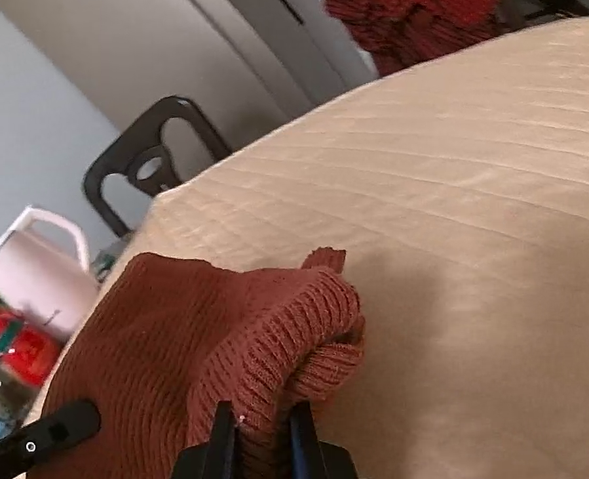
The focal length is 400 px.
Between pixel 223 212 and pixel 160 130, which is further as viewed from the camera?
pixel 160 130

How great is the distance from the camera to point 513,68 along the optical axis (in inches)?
13.89

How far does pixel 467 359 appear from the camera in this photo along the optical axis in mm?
167

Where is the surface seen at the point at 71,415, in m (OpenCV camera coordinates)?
(-0.105, 0.080, 0.156)

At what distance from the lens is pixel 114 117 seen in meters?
1.253

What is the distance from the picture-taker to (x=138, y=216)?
1010mm

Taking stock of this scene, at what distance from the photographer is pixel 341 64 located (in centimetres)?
148.4

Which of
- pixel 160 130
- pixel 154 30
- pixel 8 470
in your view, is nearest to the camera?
pixel 8 470

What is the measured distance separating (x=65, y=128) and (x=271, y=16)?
2.426 feet

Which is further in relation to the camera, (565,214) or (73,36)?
(73,36)

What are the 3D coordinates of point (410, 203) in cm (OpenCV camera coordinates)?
(8.4, -2.8, 28.5)

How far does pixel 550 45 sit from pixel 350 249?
13.53 inches

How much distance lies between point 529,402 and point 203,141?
838mm

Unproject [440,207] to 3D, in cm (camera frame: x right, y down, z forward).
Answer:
(9.9, -2.4, 26.2)

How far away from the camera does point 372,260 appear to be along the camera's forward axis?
263 millimetres

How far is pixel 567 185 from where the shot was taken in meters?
0.202

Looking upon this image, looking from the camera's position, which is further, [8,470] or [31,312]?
[31,312]

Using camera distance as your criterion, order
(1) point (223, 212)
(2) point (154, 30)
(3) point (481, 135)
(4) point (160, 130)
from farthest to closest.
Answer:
(2) point (154, 30)
(4) point (160, 130)
(1) point (223, 212)
(3) point (481, 135)

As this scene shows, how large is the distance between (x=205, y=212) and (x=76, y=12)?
0.989 meters

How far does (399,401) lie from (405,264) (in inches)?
3.66

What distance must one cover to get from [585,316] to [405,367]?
0.300 feet

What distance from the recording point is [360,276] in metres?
0.258

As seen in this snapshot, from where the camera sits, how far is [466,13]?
687 mm
